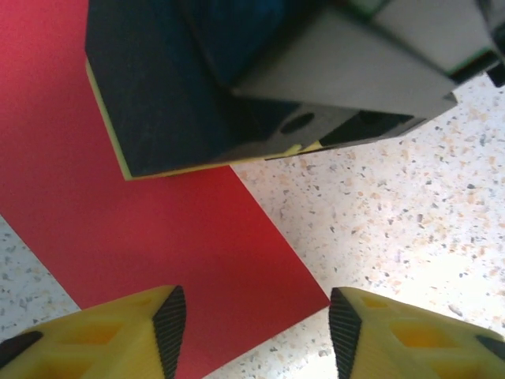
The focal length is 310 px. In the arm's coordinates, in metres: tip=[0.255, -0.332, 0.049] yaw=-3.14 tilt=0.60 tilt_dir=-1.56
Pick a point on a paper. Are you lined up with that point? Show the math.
Paper: at (181, 237)
Spot straight below the gripper: (257, 281)
Offset right in the image ≈ -0.033 m
Offset up in the image ≈ 0.018 m
Image right, in the arm's axes = (cos(yaw), sin(yaw)) = (cos(-3.14), sin(-3.14)) = (-1.000, -0.002)
Image up, in the arm's axes = (-sin(yaw), cos(yaw)) = (0.002, -1.000)
Move = offset right × image right + offset up × image up = -0.033 × (-1.000, -0.002) + 0.018 × (0.002, -1.000) = (0.033, -0.018) m
Target = tip + move = (0.255, -0.332) + (0.033, -0.018) = (0.288, -0.350) m
Distance to move = √(0.033² + (-0.018)²) = 0.038 m
Lined up (within 0.02 m)? 0.038 ≥ 0.02, so no
